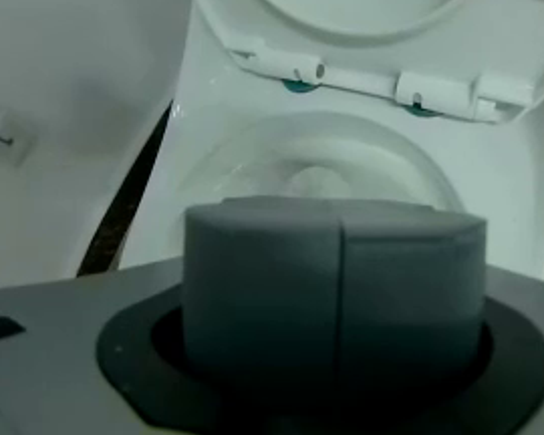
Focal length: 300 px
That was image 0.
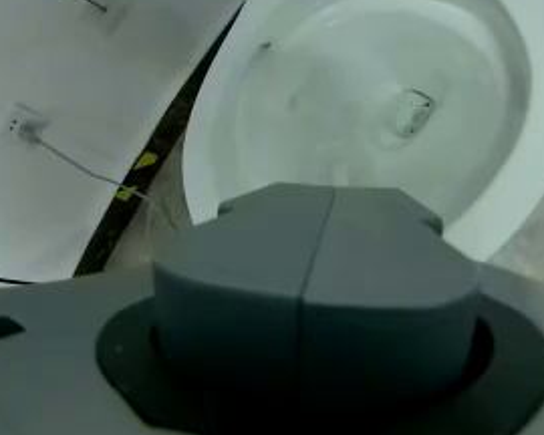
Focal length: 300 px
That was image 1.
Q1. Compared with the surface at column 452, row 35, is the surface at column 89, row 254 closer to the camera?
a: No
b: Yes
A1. a

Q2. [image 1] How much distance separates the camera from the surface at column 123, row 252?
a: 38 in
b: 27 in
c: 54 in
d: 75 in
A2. a

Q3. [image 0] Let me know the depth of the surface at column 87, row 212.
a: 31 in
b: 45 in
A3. a

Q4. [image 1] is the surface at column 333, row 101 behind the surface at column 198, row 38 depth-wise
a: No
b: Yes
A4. a

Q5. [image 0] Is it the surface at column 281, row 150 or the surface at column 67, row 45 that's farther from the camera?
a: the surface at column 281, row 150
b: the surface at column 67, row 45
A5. b

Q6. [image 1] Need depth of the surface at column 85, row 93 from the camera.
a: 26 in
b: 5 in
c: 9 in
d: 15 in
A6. a

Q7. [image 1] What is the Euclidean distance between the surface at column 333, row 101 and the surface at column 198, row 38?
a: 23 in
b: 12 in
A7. a

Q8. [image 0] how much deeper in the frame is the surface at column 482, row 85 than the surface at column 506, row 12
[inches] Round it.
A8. 2 in

